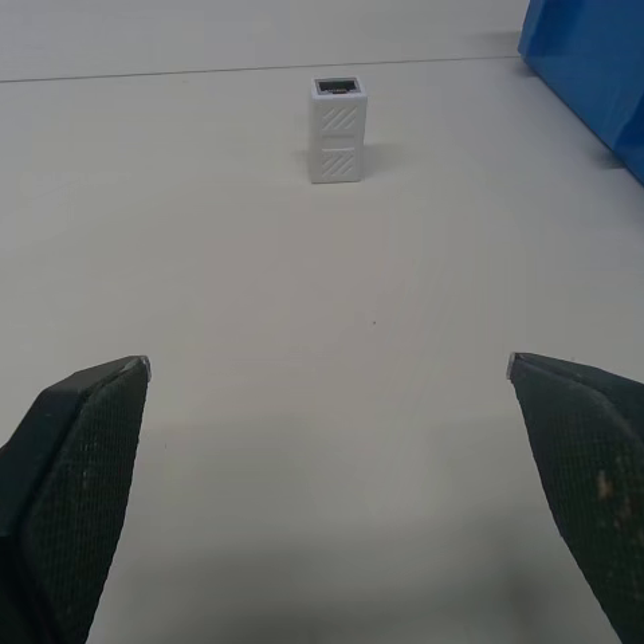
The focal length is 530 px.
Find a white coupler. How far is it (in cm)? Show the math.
Pixel: (340, 130)
Edge pixels: (336, 183), (338, 79)
Size in pixels = sqrt((338 - 336)^2 + (183 - 79)^2) = 104 px
Actual size: about 3.9 cm
Distance = focal length * actual size / size in pixels = 530 * 3.9 / 104 = 19.9 cm
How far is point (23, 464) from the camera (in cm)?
6.3
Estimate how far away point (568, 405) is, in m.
0.08
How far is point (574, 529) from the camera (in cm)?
7.9
